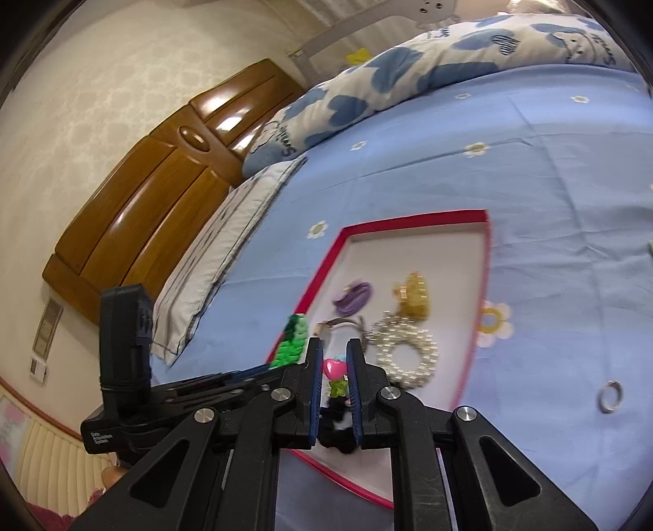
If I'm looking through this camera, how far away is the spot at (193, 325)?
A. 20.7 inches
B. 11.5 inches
A.
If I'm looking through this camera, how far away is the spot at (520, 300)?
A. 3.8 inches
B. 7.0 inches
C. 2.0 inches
B.
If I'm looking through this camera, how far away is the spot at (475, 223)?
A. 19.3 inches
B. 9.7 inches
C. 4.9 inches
B.
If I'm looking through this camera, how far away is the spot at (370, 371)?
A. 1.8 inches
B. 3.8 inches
B.
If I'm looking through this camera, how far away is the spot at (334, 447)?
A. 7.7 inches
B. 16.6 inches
A.
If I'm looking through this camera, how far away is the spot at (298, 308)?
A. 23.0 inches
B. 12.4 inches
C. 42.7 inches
B.
